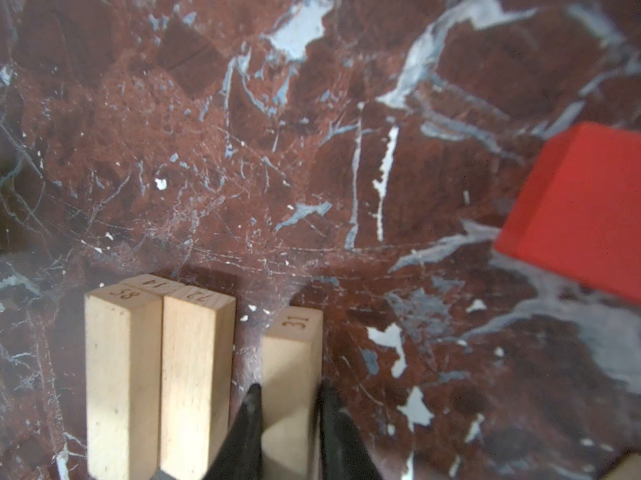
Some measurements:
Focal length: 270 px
As seen in the photo, from the gripper the red cube at <595, 216> is off to the right.
The single pale bar is placed, relative to the red cube at <595, 216>, to the left in this shot.
The vertical direction in the image that takes the gripper away from the red cube at <595, 216> is down.
The vertical direction in the image that takes the gripper away from the single pale bar is down.
